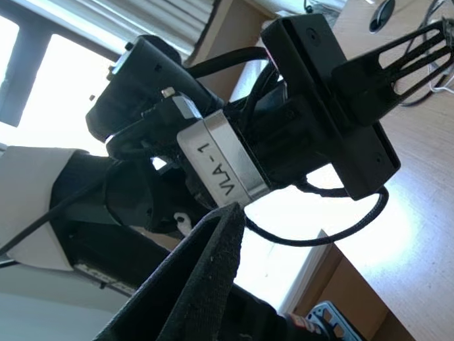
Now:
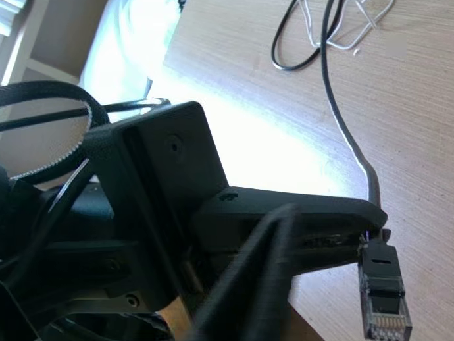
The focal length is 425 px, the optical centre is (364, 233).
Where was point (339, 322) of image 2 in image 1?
[435, 331]
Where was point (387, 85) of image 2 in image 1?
out of view
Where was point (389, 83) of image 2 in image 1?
out of view
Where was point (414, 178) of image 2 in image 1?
out of view
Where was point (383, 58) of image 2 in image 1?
out of view
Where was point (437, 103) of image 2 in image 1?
out of view
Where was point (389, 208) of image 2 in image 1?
out of view
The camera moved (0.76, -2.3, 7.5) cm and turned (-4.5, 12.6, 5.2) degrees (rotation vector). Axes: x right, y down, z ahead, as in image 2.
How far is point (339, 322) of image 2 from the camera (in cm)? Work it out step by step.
Same point in image 1: (435, 331)
Lens distortion: small
With the camera's turn undone = (435, 331) rotated by (4.5, -12.6, -5.2) degrees = (347, 293)
Disparity in y = 293 - 322 = -29 px
Pixels from centre = 293 - 233 = 60 px
Depth = (focal length * move down - pixels from centre * move ahead) / disparity = (425 * (-2.3) - 60 * 7.5) / (-29) = (-977.5 - 450) / (-29) = -1427.5 / (-29) = 49.2 cm
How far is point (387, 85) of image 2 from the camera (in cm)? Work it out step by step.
Same point in image 1: out of view, so can't triangulate
Estimated depth ~ 50.6 cm
